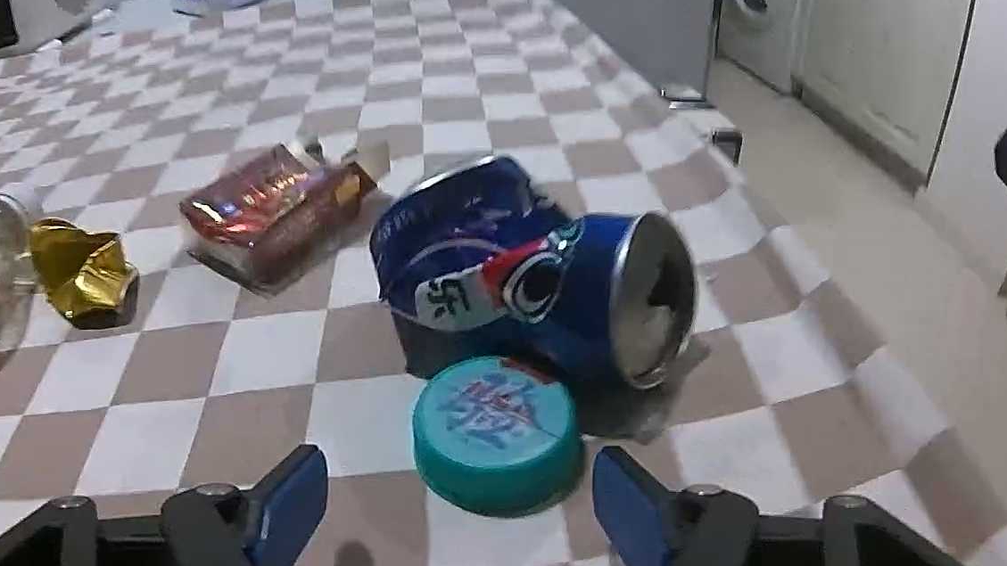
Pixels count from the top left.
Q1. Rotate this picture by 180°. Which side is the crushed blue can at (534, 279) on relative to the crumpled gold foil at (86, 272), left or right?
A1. left

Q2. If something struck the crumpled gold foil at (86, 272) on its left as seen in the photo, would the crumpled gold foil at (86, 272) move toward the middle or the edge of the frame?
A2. the middle

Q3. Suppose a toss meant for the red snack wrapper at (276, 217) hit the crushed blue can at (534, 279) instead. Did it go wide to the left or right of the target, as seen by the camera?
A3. right

